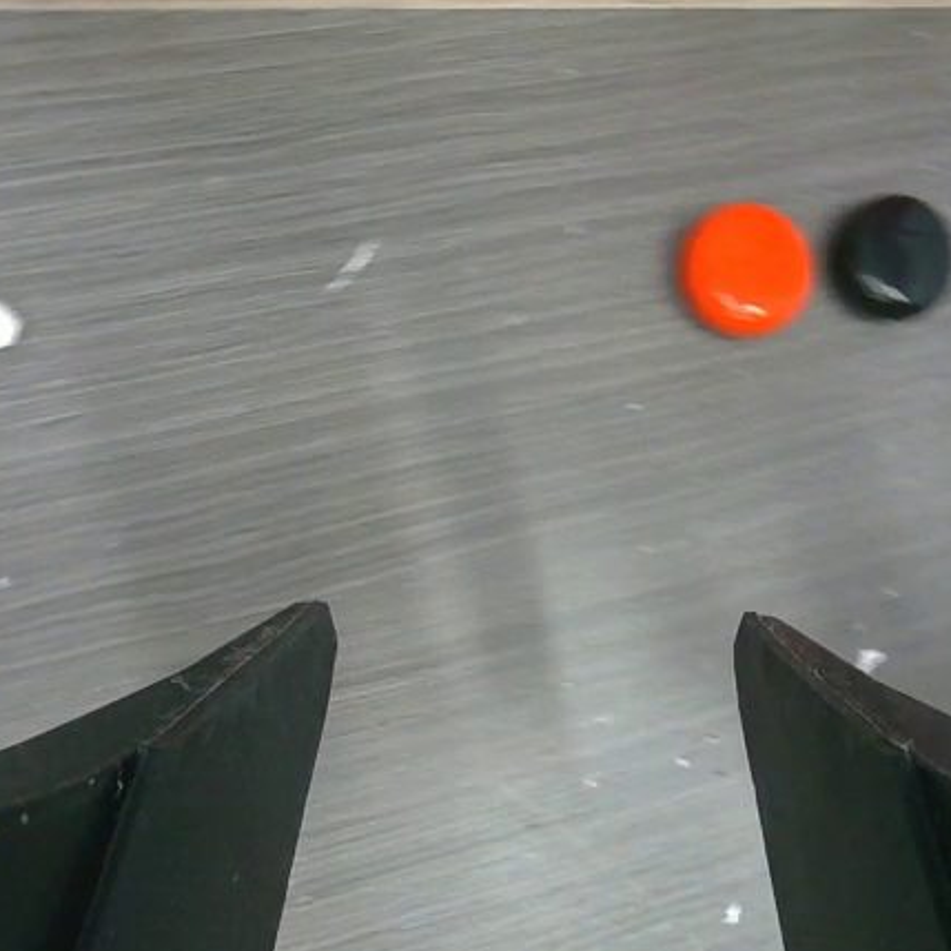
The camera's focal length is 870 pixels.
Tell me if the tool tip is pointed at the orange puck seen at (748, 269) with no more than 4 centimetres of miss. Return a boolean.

False

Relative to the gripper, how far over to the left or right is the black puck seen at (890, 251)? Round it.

Right 13 centimetres

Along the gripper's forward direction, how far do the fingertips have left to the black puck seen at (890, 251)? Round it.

21 centimetres

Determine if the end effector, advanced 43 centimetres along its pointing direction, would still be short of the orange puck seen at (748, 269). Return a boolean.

False

